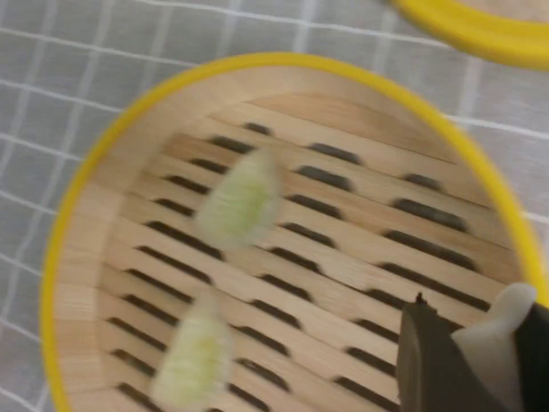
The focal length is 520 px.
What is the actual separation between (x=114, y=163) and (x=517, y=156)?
19.8 cm

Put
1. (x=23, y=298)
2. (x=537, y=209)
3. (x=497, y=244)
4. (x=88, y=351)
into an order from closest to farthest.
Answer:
(x=497, y=244), (x=537, y=209), (x=88, y=351), (x=23, y=298)

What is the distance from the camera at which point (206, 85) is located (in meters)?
0.25

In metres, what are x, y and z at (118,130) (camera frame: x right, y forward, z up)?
(-0.078, 0.260, 0.038)

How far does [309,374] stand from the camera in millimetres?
228

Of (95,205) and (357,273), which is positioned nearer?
(357,273)

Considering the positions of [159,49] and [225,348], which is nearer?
[225,348]

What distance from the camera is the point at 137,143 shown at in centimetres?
26.8

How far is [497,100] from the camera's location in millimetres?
255

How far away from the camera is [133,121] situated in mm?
258

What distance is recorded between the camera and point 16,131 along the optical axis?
0.35 m

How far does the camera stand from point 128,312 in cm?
26.5

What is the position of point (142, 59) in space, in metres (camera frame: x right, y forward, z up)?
(-0.082, 0.324, 0.091)

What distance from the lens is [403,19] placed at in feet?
0.90

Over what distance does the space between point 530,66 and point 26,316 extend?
31.2 centimetres

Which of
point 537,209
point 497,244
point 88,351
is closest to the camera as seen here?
point 497,244

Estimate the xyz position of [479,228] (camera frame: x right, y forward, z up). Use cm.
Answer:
(8.7, 22.3, -1.0)

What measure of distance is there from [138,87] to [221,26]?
6.3 cm

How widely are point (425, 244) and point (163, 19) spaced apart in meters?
0.21

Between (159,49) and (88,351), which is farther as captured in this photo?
(159,49)

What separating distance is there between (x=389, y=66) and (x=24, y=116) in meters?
0.24

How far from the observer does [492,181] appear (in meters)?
0.21

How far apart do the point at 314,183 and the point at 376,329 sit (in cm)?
7.3
